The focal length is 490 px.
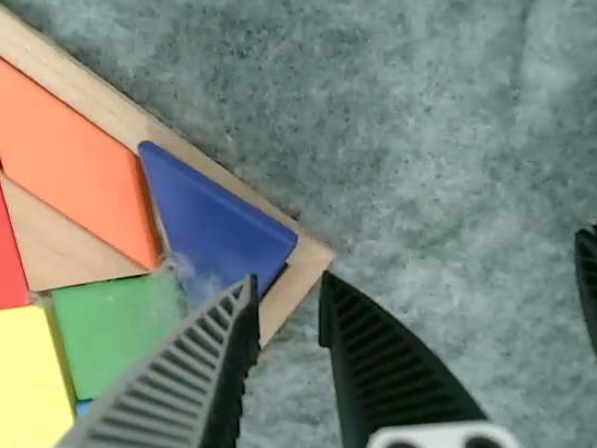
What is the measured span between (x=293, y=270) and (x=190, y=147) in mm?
45

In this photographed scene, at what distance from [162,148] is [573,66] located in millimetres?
115

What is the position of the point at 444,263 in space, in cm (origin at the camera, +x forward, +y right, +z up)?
(15.0, 4.5, -1.2)

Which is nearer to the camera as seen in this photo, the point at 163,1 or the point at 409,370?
the point at 409,370

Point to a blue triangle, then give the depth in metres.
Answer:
[206,225], 0.138 metres

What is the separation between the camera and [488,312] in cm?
15.4

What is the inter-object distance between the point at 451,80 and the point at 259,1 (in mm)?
57

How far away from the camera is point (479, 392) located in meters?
0.160

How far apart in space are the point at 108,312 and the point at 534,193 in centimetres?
13.1

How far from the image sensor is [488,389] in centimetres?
16.0

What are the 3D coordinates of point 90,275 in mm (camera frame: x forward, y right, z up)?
(147, -61, -15)

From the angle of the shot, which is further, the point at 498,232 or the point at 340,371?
the point at 498,232

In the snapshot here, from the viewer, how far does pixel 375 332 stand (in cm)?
10.6

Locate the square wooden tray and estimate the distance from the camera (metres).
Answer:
(308, 261), 0.144 metres

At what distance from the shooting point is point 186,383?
0.298 ft

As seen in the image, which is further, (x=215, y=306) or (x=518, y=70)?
(x=518, y=70)

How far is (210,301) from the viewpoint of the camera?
0.373ft

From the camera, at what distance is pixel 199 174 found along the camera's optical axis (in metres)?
0.137

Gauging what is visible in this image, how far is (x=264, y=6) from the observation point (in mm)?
137
